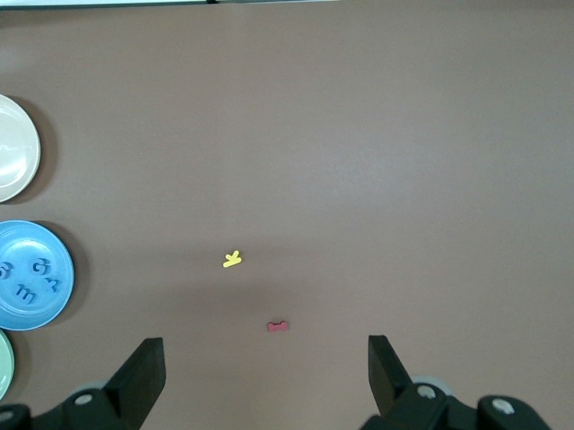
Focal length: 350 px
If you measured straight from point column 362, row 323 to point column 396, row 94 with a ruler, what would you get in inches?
16.1 inches
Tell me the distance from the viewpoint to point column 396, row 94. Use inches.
23.7 inches
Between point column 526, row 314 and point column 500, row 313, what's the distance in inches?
1.8 inches
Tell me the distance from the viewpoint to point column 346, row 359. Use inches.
24.5 inches
